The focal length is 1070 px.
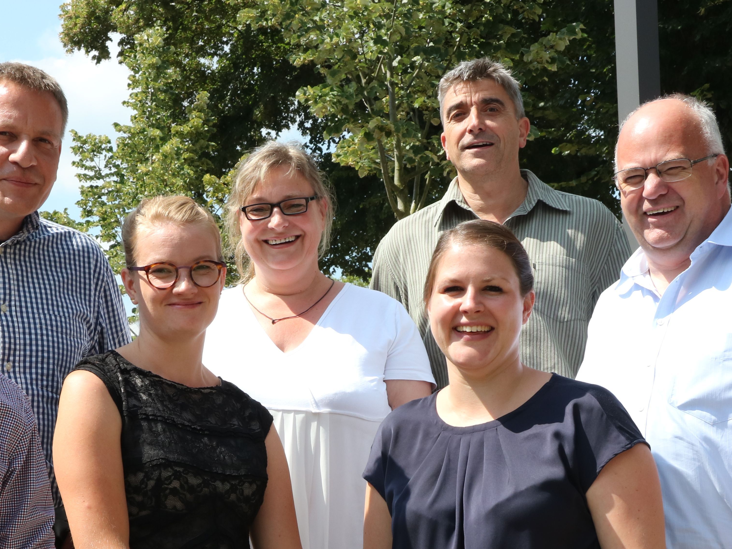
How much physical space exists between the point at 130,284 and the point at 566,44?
864 cm

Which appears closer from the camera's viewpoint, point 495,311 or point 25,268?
point 495,311

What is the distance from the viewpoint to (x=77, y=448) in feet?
8.00

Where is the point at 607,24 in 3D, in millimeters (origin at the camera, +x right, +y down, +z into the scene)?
(2713, -2836, 12475)

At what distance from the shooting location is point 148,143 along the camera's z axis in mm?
16035

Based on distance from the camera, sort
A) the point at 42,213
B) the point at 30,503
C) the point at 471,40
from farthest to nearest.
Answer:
the point at 42,213 → the point at 471,40 → the point at 30,503

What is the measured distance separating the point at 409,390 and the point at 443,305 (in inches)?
30.3

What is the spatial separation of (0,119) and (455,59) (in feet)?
25.1

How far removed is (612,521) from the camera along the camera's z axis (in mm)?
2340

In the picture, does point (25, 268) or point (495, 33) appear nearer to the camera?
point (25, 268)

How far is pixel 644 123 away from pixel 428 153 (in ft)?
24.3

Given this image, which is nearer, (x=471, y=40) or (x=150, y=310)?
(x=150, y=310)

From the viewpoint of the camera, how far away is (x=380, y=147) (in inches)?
418

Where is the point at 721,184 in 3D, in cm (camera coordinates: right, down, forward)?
(97, -25, 304)

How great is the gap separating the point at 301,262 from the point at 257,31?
47.8ft

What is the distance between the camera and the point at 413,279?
423cm

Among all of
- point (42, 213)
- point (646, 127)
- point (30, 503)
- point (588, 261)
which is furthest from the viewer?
point (42, 213)

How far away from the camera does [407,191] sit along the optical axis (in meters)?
11.7

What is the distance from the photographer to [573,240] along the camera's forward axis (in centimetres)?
413

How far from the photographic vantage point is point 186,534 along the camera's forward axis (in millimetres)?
2525

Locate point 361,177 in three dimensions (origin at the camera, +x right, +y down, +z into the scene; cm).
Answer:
(-6, -121, 1350)

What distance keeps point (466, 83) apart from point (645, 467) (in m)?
2.26

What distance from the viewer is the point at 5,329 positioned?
9.84ft
